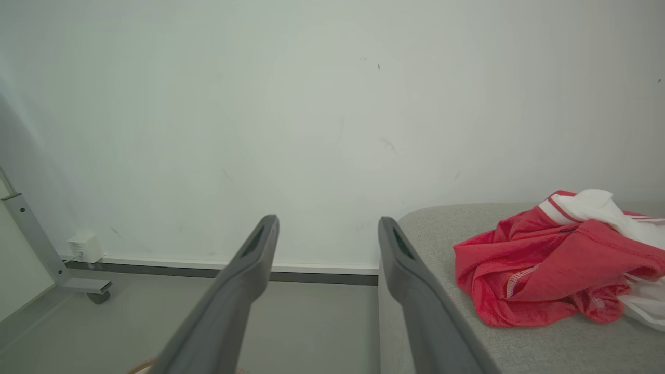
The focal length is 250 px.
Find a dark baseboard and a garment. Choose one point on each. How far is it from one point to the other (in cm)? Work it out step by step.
Dark baseboard: at (356, 279), depth ~ 78.2 cm
Garment: at (541, 268), depth ~ 22.5 cm
Difference across the image ~ 20.2 cm
Depth difference = 78.2 - 22.5 = 55.7 cm
Distance = sqrt(difference across the image**2 + depth difference**2) = sqrt(20.2**2 + 55.7**2) = 59.2 cm
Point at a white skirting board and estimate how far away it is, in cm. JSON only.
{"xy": [146, 261], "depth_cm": 88.3}
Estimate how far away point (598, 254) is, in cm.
19.4
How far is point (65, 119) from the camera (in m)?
0.68
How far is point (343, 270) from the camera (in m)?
0.77
